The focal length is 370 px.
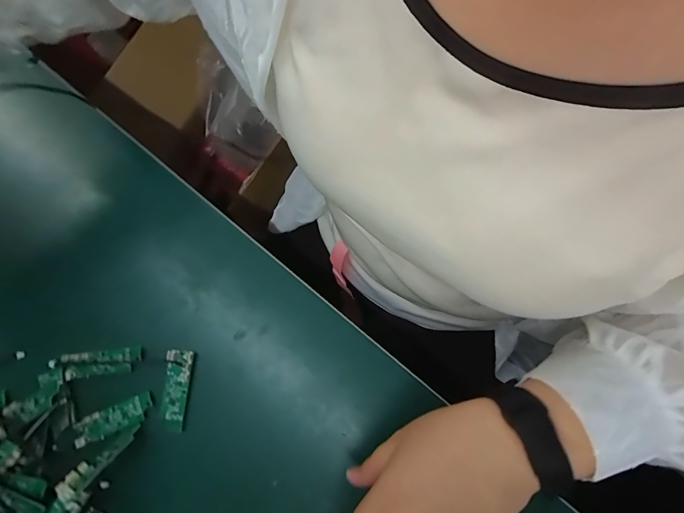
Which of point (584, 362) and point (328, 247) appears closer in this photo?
point (584, 362)

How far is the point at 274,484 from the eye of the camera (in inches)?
12.85

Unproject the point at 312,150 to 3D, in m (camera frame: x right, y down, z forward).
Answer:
(-0.021, -0.078, 0.274)

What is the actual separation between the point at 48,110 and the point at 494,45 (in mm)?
471

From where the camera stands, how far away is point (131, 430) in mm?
331

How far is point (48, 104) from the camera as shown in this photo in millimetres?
411

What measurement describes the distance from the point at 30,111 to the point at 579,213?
0.516 m

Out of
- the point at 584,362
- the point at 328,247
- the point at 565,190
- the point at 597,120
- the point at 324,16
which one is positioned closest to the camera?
the point at 597,120

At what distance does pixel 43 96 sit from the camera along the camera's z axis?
0.402 meters

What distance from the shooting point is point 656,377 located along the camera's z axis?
0.226 meters

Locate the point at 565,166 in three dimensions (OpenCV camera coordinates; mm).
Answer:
(106, -42, 176)

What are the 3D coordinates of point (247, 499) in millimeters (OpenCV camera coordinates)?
(-82, 212, 324)

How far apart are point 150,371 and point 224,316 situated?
8.2 cm

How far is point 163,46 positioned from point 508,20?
761 mm

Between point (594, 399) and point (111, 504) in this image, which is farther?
point (111, 504)

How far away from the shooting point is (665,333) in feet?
0.817

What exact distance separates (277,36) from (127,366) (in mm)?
314

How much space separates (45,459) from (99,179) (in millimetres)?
332

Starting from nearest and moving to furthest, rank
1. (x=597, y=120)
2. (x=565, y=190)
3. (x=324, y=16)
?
(x=597, y=120) < (x=565, y=190) < (x=324, y=16)

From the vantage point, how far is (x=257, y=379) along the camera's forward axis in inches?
13.80

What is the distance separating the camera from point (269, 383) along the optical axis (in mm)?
349

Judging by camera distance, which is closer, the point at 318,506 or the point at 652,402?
the point at 652,402

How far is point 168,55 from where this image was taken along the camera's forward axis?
733 mm
